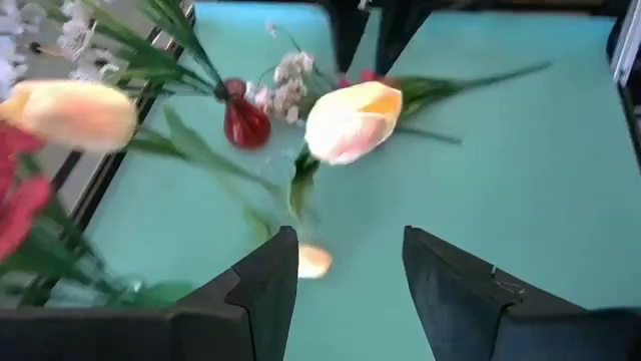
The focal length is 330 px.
Next: point (360, 195) or point (516, 22), which is closer to the camera?

point (360, 195)

Please verify whether the lens is less than 200 millimeters from point (314, 84). Reply YES or NO.

NO

Depth comparison between point (356, 267) and point (233, 18): which is farther?

point (233, 18)

Calculate the distance from point (314, 84) to point (356, 267).

288 millimeters

